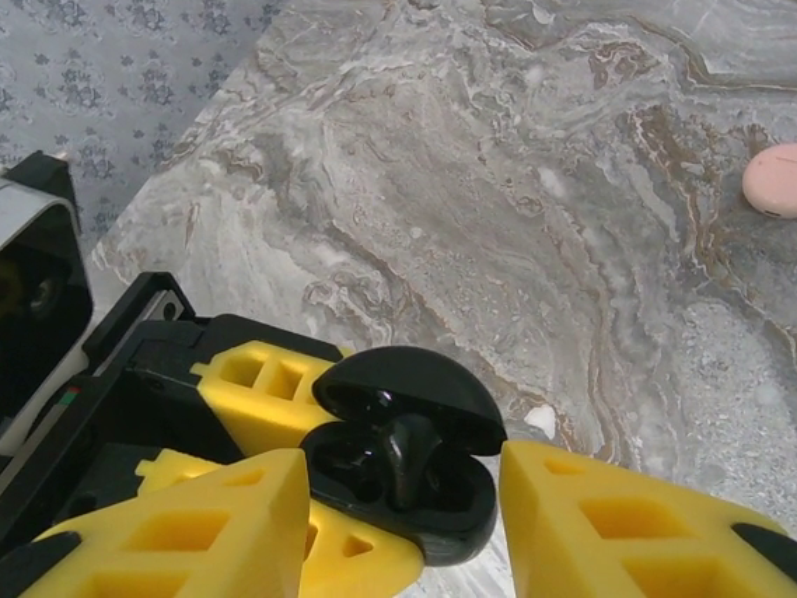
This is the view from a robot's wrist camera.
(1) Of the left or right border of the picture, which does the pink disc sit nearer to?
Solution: right
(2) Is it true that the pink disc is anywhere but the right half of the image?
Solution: no
